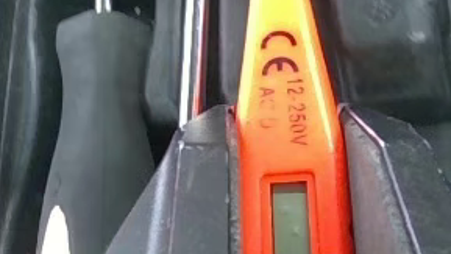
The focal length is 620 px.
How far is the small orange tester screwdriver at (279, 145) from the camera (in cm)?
9.0
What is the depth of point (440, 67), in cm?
10.5
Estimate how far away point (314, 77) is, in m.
0.10
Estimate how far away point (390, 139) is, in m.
0.08
